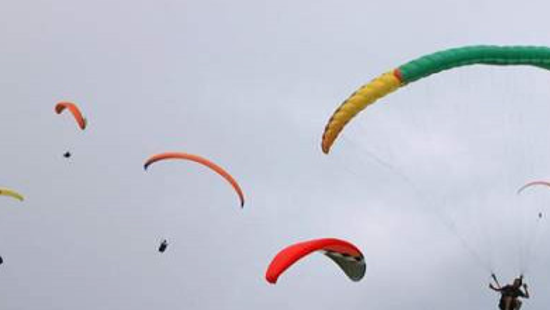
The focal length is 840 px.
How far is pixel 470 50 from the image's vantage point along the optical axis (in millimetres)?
28903

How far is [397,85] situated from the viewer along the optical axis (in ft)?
93.4

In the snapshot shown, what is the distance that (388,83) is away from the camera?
28300 millimetres

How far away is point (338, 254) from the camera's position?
29.6m

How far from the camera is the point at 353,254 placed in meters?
29.3

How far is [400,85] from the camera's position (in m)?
28.5

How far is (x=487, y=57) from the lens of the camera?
2912 cm

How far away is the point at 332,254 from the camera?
97.4 ft
